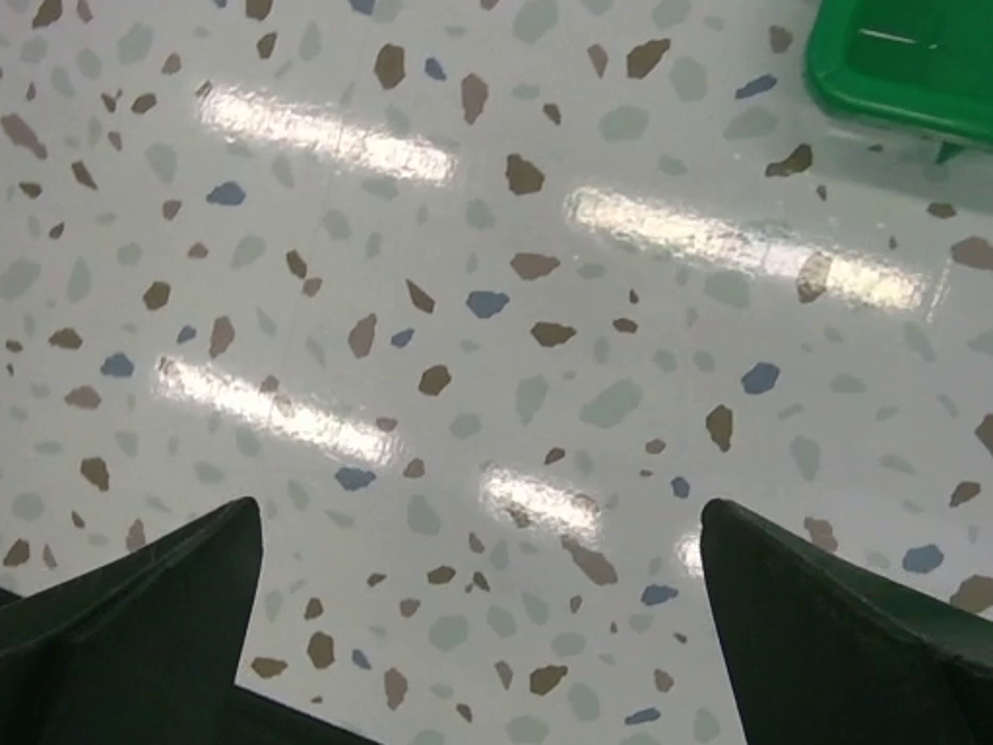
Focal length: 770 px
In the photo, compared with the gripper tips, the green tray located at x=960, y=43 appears higher.
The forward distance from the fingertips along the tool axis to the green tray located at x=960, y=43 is 21.5 centimetres.
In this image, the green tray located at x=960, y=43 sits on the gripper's right.
